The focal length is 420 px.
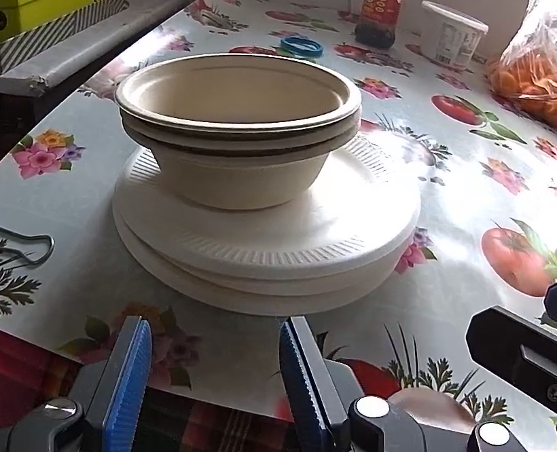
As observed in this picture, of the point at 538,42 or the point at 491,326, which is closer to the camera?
the point at 491,326

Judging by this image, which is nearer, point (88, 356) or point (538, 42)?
point (88, 356)

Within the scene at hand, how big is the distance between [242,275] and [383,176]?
12.5 centimetres

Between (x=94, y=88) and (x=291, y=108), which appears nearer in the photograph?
(x=291, y=108)

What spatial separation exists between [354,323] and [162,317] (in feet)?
0.308

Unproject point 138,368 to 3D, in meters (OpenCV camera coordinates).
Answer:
(-0.035, 0.037, 0.099)

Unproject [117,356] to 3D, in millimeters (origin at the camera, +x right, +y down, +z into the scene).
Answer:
(-39, 33, 95)

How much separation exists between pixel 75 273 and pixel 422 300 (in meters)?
0.187

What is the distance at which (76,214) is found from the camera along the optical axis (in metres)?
0.224

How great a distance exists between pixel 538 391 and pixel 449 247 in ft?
0.568

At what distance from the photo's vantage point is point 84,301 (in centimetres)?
18.2

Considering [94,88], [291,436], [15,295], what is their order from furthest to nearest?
[94,88] > [15,295] > [291,436]

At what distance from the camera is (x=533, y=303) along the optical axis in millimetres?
237

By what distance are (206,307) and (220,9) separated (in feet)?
1.778

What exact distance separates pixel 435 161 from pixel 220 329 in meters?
0.249

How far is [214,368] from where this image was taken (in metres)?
0.170

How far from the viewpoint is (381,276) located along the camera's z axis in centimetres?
20.9

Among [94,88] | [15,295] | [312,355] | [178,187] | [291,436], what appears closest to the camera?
[312,355]

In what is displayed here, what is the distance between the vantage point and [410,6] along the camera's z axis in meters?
0.692

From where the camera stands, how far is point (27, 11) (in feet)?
1.172

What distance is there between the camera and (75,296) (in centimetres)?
18.3

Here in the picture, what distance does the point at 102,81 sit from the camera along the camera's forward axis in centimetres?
34.0

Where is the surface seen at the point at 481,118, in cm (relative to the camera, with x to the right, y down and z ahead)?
(25.3, -12.9, 45.9)
